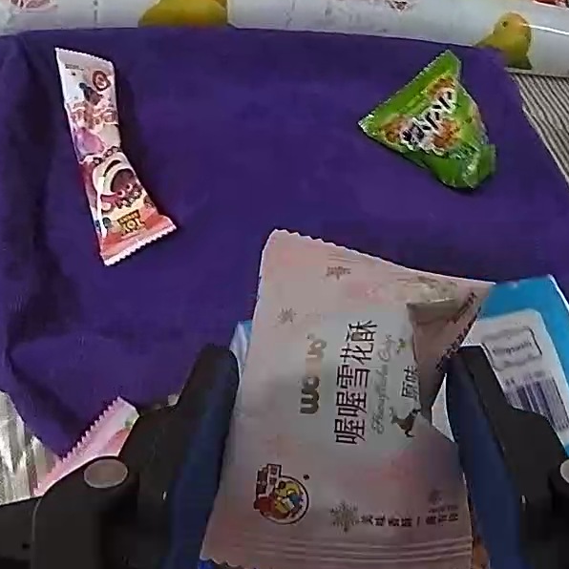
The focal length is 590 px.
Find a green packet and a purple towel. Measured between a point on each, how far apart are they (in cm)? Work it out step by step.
Green packet: pixel (433, 123), depth ≈ 35.0 cm
Purple towel: pixel (242, 136), depth ≈ 34.7 cm
Offset across the image ≈ 11.5 cm
Depth offset = 35.0 - 34.7 = 0.3 cm
Straight-line distance = sqrt(offset across the image^2 + depth offset^2) = sqrt(11.5^2 + 0.3^2) = 11.5 cm
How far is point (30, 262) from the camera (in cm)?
23.4
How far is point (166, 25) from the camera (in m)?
0.333
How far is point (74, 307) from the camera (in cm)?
24.5
